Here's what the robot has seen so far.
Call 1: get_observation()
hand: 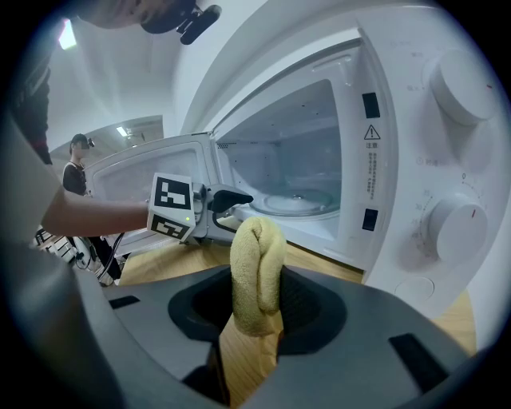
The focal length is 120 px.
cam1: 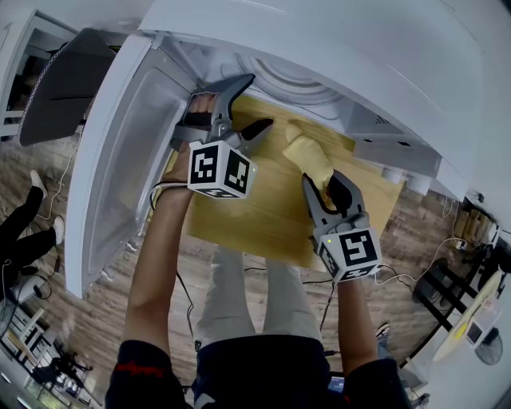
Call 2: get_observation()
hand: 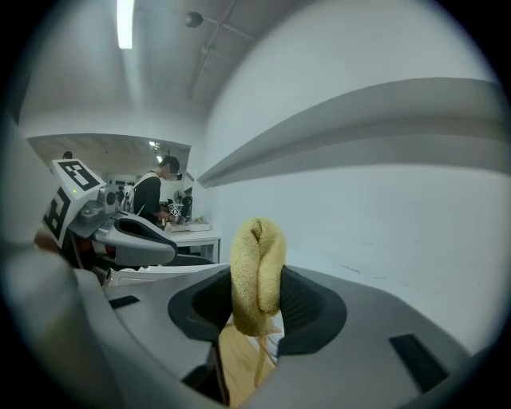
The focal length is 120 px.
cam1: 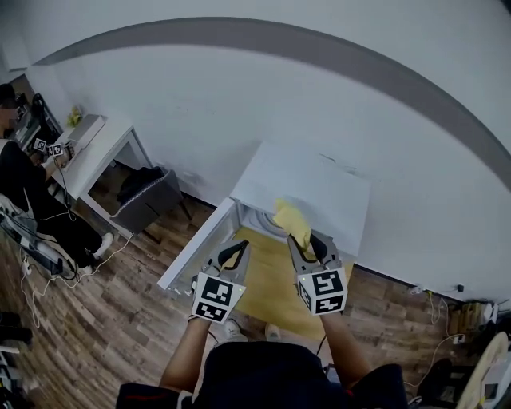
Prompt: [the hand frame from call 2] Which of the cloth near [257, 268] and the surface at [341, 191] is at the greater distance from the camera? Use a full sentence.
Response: Of the cloth near [257, 268] and the surface at [341, 191], the one with the larger depth is the surface at [341, 191].

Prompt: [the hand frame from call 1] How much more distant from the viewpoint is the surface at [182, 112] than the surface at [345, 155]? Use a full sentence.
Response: The surface at [182, 112] sits deeper in the scene than the surface at [345, 155], by 89.5 cm.

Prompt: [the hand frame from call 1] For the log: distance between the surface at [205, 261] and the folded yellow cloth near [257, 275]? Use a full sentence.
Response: distance from the surface at [205, 261] to the folded yellow cloth near [257, 275] is roughly 16.1 cm

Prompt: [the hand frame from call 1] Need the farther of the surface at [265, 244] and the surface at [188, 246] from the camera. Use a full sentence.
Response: Checking the surface at [265, 244] against the surface at [188, 246], the farther from the camera turns out to be the surface at [188, 246].

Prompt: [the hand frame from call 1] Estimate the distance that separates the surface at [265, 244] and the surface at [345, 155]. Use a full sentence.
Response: Measured in 3D, the distance from the surface at [265, 244] to the surface at [345, 155] is 10.9 cm.

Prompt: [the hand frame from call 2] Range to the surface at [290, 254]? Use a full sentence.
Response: The estimated depth of the surface at [290, 254] from the camera is 54.0 cm.

